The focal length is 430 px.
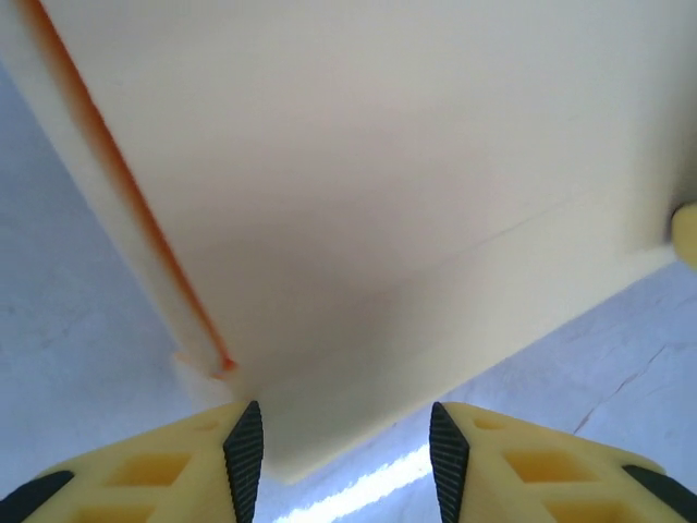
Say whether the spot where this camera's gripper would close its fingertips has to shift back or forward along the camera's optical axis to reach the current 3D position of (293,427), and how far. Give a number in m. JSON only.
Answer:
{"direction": "forward", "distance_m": 0.021}

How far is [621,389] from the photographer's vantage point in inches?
6.25

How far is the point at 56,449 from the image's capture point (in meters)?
0.12

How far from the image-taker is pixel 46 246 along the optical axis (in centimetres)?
11.6

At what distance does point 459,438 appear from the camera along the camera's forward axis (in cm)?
7.3

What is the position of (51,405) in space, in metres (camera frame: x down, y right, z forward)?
(0.040, -0.080, 0.117)

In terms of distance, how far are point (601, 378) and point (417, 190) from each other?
0.11m

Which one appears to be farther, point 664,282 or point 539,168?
point 664,282

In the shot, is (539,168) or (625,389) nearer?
(539,168)

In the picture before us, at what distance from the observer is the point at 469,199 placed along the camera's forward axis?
0.354 ft

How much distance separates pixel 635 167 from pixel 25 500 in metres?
0.15

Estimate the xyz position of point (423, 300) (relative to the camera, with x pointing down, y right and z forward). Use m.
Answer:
(0.010, 0.021, 0.113)

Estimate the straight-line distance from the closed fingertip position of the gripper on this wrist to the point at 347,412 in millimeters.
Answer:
25

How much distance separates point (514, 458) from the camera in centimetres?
6.8

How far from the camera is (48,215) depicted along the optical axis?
0.12m

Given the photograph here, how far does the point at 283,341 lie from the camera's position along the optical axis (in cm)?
10.6

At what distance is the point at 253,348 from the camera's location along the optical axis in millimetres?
104

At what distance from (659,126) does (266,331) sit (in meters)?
0.12

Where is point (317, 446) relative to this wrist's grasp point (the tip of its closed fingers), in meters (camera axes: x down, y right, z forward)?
(0.016, -0.008, 0.025)

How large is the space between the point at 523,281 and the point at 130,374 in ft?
0.38

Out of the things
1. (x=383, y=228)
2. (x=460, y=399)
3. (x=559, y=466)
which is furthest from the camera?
(x=460, y=399)

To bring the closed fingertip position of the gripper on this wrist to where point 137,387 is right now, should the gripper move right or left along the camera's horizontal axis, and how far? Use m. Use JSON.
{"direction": "left", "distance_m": 0.059}

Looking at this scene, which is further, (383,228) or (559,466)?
(383,228)

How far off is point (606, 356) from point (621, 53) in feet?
0.34

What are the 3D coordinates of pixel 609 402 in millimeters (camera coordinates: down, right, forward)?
(52, 100, 158)

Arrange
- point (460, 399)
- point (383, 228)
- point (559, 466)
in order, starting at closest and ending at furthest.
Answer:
point (559, 466), point (383, 228), point (460, 399)
